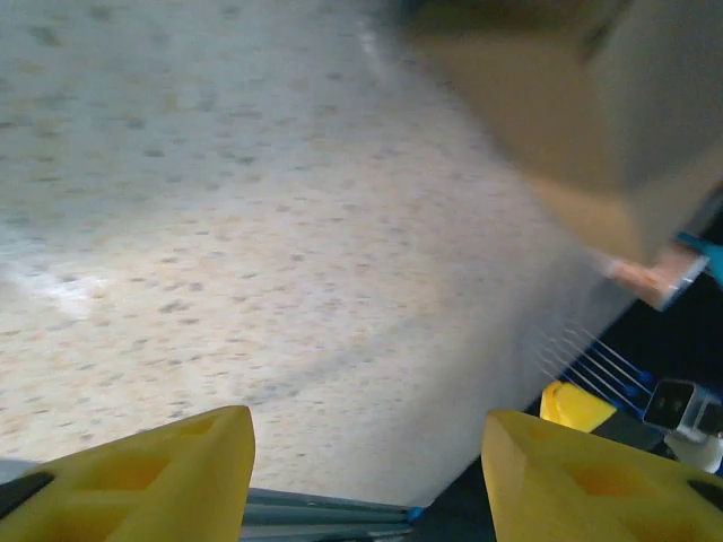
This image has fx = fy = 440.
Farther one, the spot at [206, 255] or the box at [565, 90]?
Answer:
The spot at [206, 255], it's more distant.
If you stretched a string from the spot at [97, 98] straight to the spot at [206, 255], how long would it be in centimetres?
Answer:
Estimated: 5.5 centimeters.
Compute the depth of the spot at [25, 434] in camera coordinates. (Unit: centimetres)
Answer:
Roughly 13.5 centimeters.
